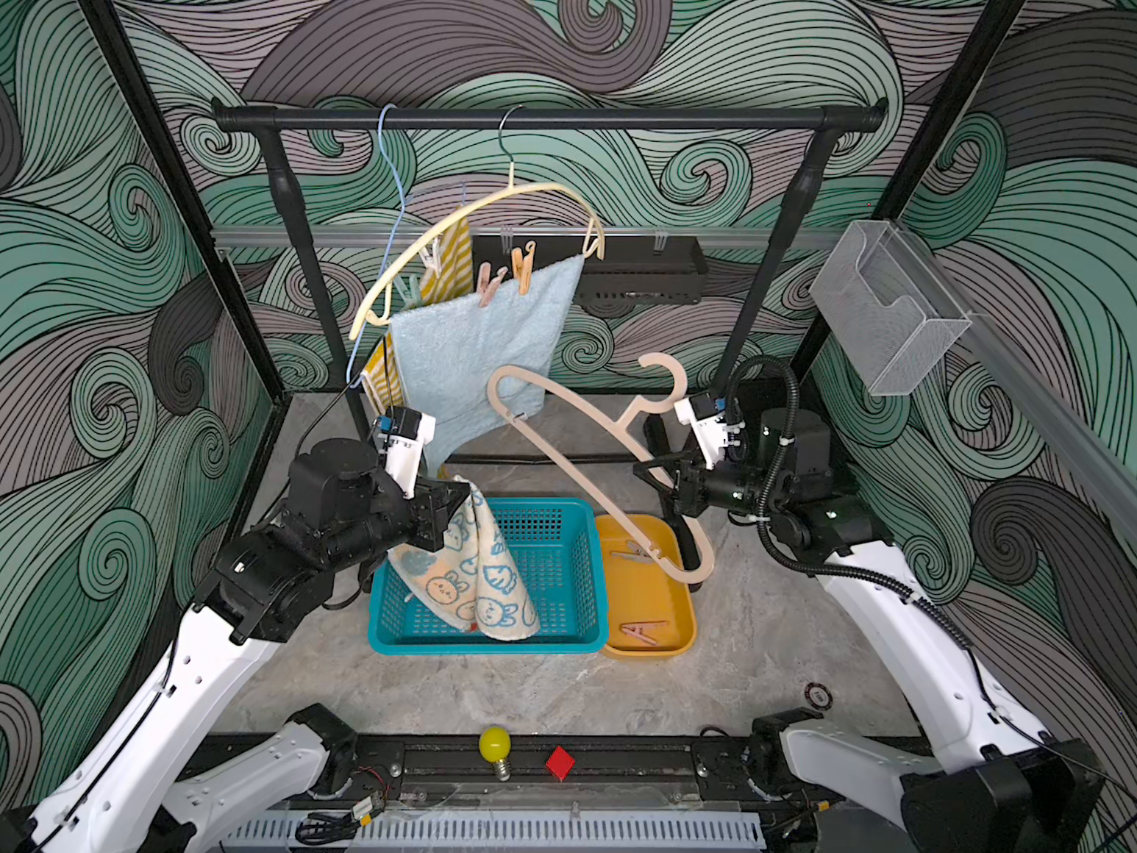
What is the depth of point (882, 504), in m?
0.97
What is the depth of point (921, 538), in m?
0.88
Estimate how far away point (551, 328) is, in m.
0.79
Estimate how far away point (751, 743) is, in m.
0.68
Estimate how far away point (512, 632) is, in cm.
73.7
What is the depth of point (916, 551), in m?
0.89
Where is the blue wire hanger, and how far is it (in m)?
(378, 281), 0.553 m
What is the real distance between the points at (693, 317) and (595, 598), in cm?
64.7
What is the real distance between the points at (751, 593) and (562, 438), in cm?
46.4
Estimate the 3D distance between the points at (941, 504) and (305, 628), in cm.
104.4
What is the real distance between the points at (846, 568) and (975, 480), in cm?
47.5
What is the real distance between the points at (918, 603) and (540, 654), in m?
0.54
